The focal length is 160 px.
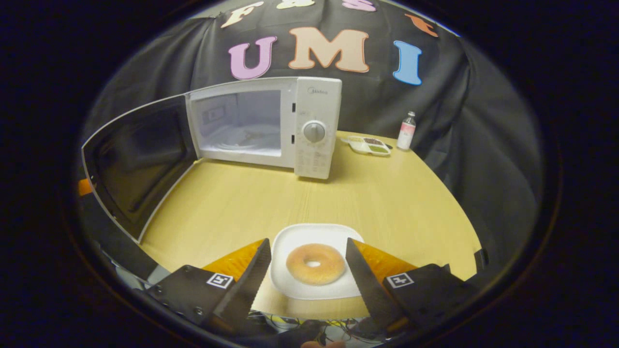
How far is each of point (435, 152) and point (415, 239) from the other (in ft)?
2.675

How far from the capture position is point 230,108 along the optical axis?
0.484 meters

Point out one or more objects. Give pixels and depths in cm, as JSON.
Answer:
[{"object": "microwave", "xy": [289, 125], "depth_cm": 32.1}, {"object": "doughnut", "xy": [315, 263], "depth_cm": 18.7}, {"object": "worktop", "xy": [396, 202], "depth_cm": 31.3}]

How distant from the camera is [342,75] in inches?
22.09

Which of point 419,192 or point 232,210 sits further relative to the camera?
point 419,192

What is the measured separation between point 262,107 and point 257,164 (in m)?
0.277

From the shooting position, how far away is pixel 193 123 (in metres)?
0.331

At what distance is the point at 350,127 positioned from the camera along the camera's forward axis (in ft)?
2.399

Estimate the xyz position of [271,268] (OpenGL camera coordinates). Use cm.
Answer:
(-5.4, -14.3, -17.6)

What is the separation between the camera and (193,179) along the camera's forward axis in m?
0.336

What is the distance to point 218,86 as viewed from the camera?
10.32 inches

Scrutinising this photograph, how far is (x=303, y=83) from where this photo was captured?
9.08 inches

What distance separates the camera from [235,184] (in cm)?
33.2

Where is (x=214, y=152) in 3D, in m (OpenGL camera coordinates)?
(-0.283, 0.082, -0.393)

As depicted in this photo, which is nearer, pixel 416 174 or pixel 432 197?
pixel 432 197

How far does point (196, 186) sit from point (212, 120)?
262mm

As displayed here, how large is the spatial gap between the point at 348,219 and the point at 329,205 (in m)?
0.050

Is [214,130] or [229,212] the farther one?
[214,130]
